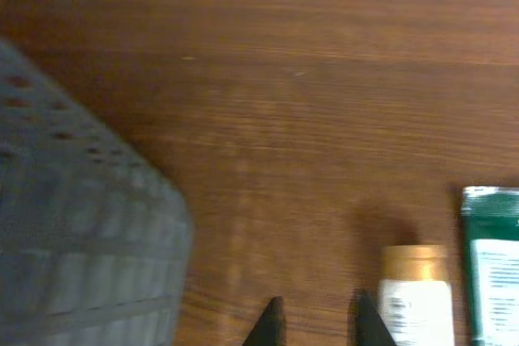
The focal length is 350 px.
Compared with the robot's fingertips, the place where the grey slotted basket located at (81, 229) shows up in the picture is higher.
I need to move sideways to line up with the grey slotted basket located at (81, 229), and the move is 11.3 centimeters to the left.
